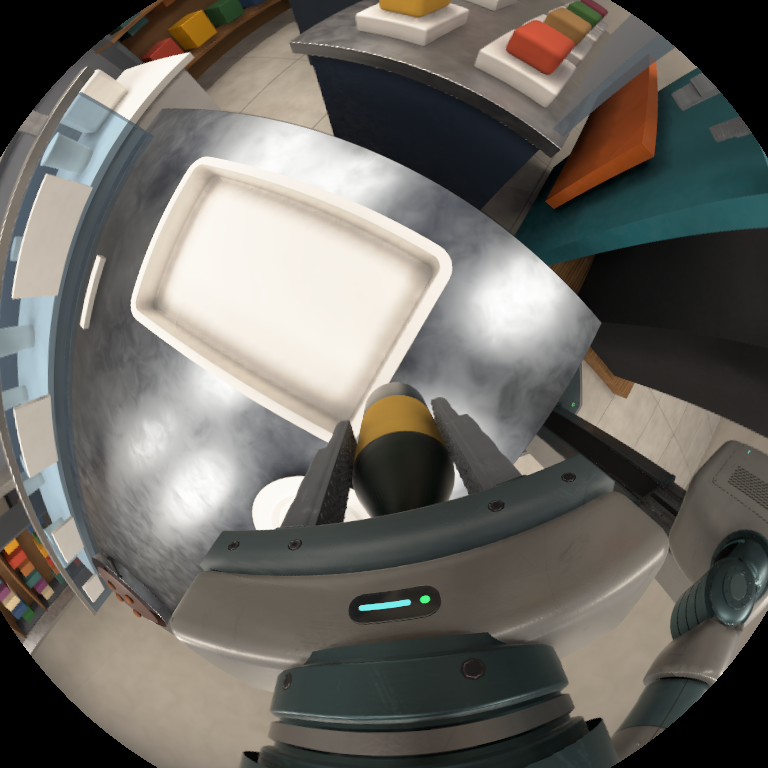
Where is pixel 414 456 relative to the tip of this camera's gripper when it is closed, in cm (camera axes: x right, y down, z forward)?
(1.0, 0.9, -6.1)

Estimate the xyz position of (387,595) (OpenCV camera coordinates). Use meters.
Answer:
(0.001, 0.044, 0.044)

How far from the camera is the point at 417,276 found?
36.6 centimetres

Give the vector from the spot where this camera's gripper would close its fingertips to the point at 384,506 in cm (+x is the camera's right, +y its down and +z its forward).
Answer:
(-0.7, 3.1, -8.0)

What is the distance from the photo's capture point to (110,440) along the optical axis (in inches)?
17.54

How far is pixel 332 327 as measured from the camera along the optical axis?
384mm

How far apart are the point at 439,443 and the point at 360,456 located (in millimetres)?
50

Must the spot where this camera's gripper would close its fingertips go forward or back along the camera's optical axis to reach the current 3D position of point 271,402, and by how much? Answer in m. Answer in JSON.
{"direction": "forward", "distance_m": 0.148}

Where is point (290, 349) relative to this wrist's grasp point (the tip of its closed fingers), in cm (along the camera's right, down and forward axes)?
(-15.0, -8.4, 18.5)

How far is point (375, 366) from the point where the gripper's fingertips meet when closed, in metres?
0.20

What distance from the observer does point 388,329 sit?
1.262ft

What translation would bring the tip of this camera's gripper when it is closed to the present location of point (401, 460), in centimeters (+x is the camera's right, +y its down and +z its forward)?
(0.2, 1.1, -6.3)

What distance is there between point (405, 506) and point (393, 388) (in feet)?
0.49

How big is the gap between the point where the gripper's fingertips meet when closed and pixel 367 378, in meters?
0.20

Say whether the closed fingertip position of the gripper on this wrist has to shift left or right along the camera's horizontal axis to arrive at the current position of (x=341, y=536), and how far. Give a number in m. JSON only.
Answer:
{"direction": "left", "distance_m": 0.019}

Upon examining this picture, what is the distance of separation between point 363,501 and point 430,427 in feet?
0.22

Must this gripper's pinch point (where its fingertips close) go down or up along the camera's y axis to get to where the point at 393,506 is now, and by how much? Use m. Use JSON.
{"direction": "down", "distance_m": 0.029}

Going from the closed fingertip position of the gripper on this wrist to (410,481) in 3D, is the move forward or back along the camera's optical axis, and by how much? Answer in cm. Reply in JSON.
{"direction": "back", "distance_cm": 7.4}

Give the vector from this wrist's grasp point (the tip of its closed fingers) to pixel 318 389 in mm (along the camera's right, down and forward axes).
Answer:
(-108, -22, 200)

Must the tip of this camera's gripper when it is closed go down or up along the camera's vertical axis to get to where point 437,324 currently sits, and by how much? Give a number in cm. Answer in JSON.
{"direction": "up", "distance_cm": 11.9}
